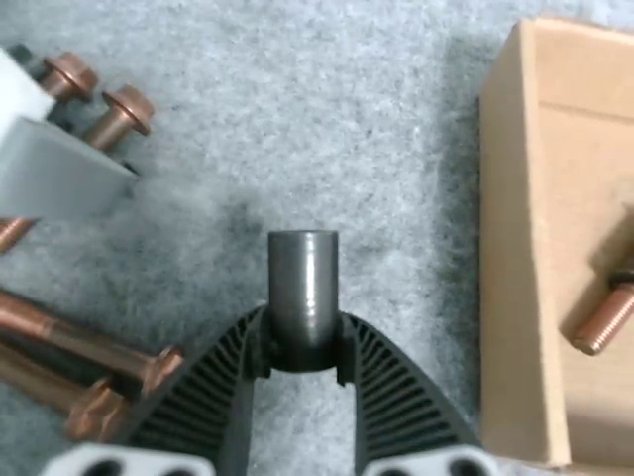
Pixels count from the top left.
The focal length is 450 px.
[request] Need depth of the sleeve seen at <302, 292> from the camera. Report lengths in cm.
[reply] 11.6 cm
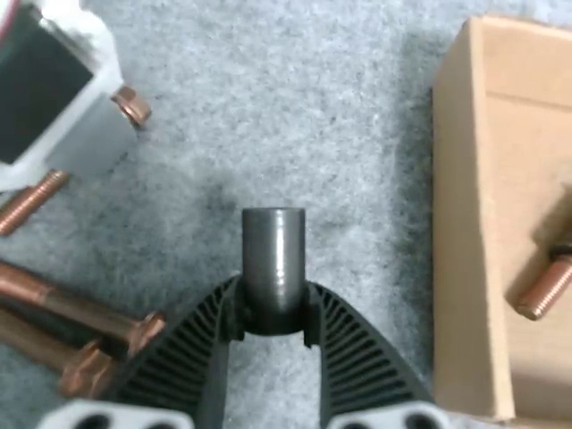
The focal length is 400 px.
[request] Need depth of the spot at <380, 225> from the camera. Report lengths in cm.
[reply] 16.9 cm
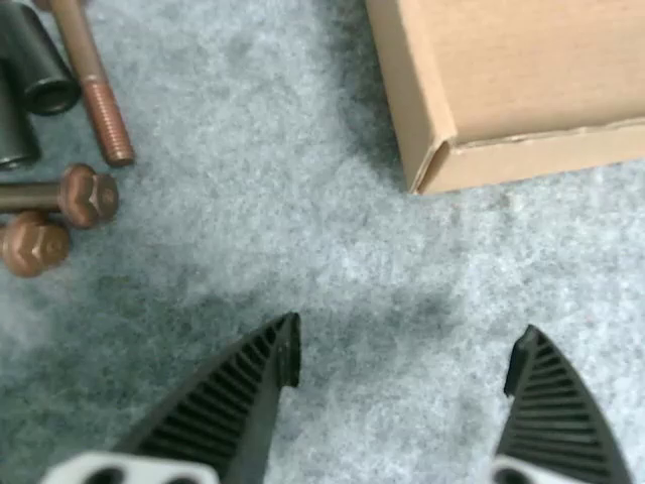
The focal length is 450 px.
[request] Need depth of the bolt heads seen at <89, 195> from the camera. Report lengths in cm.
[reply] 13.7 cm
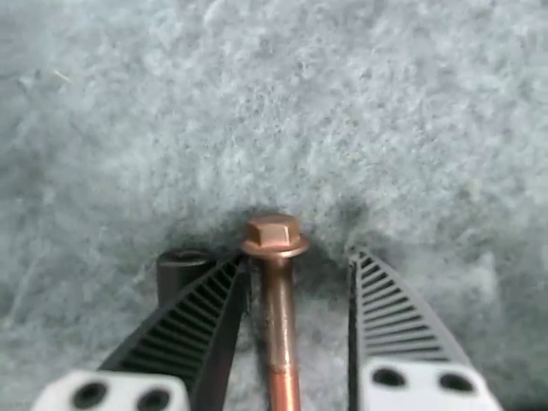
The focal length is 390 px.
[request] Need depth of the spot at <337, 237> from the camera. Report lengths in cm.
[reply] 11.7 cm
